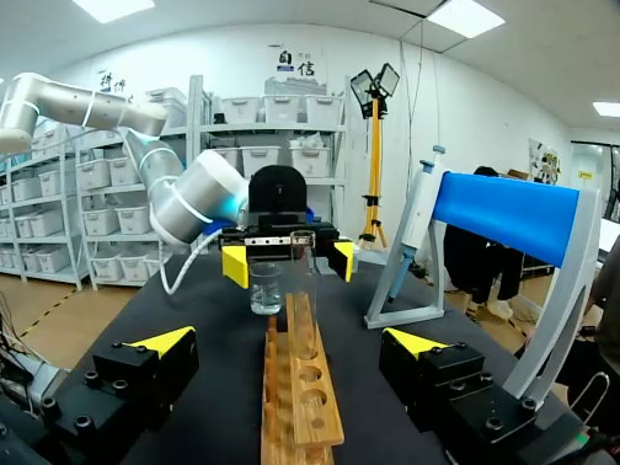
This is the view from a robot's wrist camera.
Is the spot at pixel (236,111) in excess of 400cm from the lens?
Nope.
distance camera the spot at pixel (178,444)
About 17cm.
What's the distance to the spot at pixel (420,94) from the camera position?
About 241cm.
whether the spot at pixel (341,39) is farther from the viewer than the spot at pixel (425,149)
Nope.
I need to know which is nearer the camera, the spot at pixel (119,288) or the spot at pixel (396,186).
The spot at pixel (119,288).
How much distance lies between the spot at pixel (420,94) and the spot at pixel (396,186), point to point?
About 112cm.
